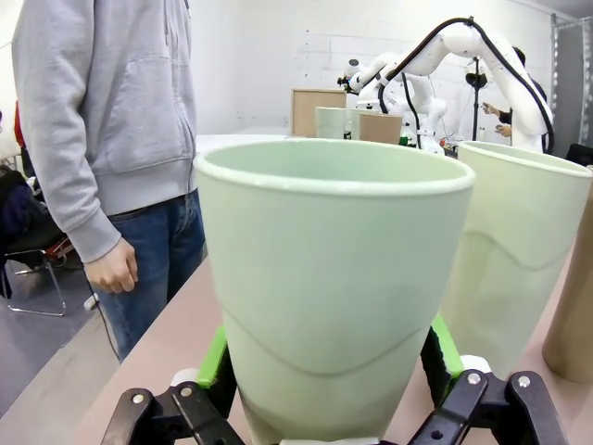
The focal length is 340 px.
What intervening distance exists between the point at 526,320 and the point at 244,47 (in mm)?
3817

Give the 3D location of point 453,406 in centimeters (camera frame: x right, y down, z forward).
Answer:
(4.1, 4.7, 7.3)

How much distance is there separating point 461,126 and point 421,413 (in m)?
3.599

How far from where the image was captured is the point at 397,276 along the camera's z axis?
0.219 feet

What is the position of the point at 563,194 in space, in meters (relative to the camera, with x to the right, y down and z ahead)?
(0.131, -0.017, 0.129)

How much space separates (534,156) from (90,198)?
0.557m

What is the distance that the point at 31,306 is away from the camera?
5.159 ft

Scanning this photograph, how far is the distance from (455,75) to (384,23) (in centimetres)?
94.2

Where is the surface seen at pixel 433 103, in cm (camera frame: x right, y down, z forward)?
(84.3, -78.2, 189.4)

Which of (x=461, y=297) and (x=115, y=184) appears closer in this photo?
(x=461, y=297)

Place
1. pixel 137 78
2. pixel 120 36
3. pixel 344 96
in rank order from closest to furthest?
pixel 120 36
pixel 137 78
pixel 344 96

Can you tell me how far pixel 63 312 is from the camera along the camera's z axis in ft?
5.141

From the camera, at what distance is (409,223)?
6.2 centimetres

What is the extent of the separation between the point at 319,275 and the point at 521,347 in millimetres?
197

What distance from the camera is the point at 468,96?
303.0 centimetres

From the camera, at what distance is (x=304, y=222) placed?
61 mm

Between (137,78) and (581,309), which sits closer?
(581,309)

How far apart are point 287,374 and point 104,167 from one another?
1.818 feet

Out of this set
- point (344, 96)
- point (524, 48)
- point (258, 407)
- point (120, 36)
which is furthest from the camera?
point (524, 48)

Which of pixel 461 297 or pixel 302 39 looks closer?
pixel 461 297

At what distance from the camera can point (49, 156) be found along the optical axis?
1.279 ft

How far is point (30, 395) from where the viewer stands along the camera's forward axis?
38.95 inches

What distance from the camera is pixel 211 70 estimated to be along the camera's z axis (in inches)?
101.39
